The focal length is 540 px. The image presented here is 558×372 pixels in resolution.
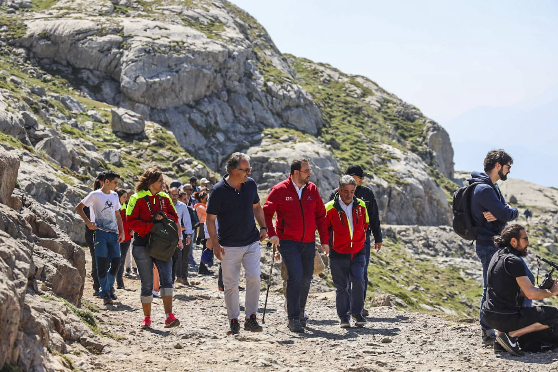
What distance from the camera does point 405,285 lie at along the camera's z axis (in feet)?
97.5

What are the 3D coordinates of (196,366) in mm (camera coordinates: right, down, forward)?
(-1023, 2240, 6734)

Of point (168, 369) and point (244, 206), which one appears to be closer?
point (168, 369)

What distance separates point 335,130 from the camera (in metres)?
57.9

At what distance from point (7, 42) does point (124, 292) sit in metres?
40.3

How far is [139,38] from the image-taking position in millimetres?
47250

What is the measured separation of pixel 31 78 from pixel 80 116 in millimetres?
7279

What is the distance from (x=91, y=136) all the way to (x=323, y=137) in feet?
84.0

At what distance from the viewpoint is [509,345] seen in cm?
730

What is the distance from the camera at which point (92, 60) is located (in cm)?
4588

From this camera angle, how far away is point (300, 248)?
949 centimetres

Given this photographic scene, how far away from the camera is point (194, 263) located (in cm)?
2006

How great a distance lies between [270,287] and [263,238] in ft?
27.9

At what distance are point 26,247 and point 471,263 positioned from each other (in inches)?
1550

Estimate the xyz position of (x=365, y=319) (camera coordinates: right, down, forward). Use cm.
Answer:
(174, 268, 1090)

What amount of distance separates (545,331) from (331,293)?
824cm

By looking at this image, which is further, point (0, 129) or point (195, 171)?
point (195, 171)

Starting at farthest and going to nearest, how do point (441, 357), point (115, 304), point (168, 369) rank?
point (115, 304)
point (441, 357)
point (168, 369)

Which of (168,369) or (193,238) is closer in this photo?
(168,369)

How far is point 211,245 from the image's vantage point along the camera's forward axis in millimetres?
8922

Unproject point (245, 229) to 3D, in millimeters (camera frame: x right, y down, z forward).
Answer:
(-522, 674, 8445)

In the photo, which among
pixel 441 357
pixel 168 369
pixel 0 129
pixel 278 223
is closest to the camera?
pixel 168 369

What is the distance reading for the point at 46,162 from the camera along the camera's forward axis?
20.5m
